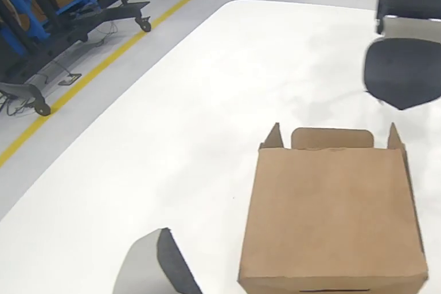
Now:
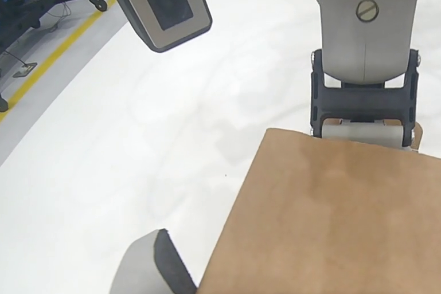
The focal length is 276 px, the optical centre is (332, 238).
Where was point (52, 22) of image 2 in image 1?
[99, 37]
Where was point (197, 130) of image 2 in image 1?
[215, 156]
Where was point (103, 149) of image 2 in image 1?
[133, 166]
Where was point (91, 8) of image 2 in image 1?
[136, 28]
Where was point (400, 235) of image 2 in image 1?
[353, 261]
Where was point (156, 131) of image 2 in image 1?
[180, 154]
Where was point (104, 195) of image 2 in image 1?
[129, 206]
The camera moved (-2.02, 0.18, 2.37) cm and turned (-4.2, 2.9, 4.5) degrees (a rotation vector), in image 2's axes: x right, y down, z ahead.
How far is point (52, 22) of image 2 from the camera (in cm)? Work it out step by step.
In image 1: (99, 37)
Lens distortion: too large to triangulate
Depth ≈ 164.5 cm
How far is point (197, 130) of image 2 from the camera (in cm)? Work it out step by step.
In image 1: (215, 156)
Lens distortion: small
Without the rotation = (215, 156) rotated by (4.2, -2.9, -4.5) degrees = (188, 142)
Disparity in y = 142 − 130 = 12 px
Pixels from centre = 142 − 238 = -96 px
Depth = (focal length × move down − pixels from centre × move ahead) / disparity = (276 × 0.18 − (-96) × 2.37) / 12 = (49.68 − (-227.52)) / 12 = 277.2 / 12 = 23.1 cm
